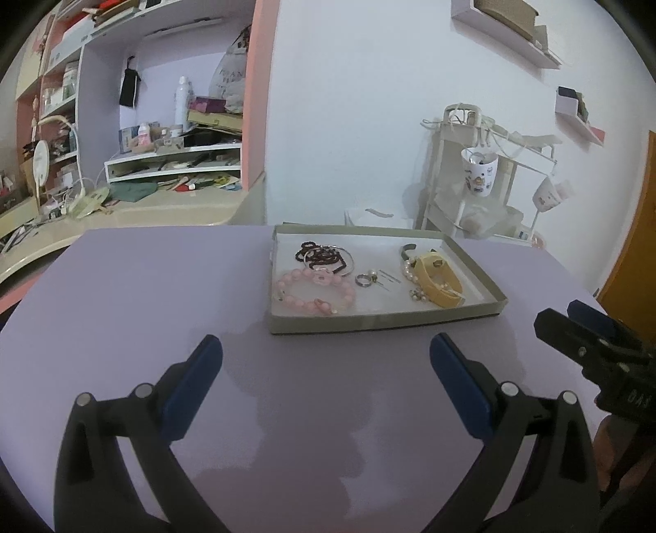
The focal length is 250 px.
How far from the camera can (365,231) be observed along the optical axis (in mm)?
396

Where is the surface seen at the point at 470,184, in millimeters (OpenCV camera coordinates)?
(360, -210, 534)

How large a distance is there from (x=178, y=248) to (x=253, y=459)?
1.029 ft

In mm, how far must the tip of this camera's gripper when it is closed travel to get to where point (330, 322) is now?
101

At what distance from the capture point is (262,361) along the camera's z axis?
20.6 centimetres

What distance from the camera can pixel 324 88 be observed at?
0.66 m

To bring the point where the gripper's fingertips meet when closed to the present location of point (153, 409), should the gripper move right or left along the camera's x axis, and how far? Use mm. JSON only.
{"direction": "left", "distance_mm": 53}

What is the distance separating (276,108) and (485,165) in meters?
0.64

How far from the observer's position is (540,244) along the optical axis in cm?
88.0

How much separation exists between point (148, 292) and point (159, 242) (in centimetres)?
13.3

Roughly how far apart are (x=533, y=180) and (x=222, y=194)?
48.32 inches

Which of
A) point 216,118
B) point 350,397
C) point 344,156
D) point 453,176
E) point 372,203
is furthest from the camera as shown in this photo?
point 372,203

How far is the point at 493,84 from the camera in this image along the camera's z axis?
612 mm

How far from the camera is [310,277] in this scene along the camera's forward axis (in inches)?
11.93

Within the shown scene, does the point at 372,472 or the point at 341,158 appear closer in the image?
the point at 372,472

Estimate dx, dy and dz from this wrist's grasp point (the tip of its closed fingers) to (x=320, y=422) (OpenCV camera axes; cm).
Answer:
(-0.5, 8.1, 3.4)

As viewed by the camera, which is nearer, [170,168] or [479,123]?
[479,123]

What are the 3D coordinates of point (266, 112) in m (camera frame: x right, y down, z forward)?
(-0.194, -0.500, 0.684)

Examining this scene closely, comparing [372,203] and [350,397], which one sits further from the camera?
[372,203]

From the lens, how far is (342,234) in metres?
0.39

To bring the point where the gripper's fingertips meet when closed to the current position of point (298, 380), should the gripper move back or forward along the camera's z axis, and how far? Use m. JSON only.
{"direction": "forward", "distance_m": 0.063}

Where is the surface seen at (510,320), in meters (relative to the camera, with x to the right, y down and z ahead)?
(0.255, 0.072, 0.277)

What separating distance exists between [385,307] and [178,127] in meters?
0.70

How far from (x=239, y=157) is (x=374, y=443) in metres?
0.72

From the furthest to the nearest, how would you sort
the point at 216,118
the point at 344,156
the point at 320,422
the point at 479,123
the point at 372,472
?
the point at 344,156, the point at 216,118, the point at 479,123, the point at 320,422, the point at 372,472

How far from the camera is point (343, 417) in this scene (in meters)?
0.17

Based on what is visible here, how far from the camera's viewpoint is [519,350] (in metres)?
0.23
